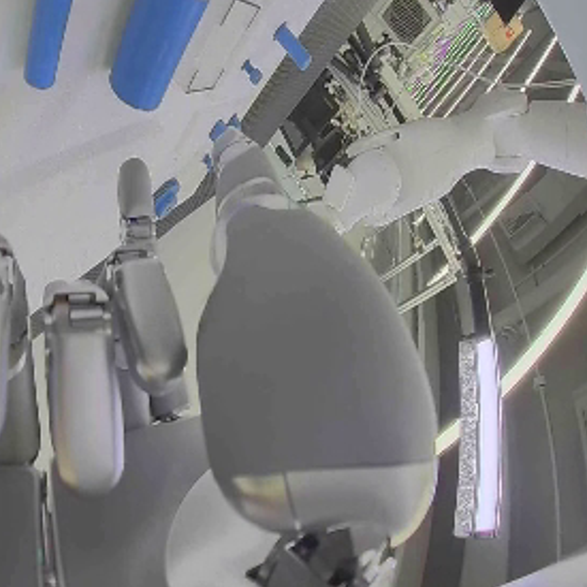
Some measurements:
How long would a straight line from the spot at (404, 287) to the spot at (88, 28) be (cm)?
roughly 264.1 cm

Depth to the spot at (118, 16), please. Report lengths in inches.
Roughly 3.6 in from the viewpoint.

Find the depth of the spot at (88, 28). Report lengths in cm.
The spot at (88, 28) sits about 8.2 cm away.

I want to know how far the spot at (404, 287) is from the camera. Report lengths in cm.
The spot at (404, 287) sits about 250.1 cm away.

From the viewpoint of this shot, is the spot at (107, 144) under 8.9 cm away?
No.

